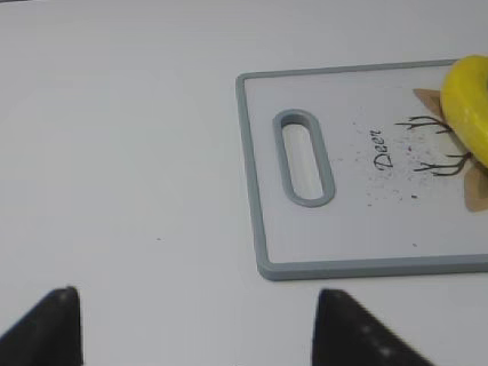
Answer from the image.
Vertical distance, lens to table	35 centimetres
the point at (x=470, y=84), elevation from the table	4 centimetres
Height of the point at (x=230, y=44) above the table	0 centimetres
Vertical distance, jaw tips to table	24 centimetres
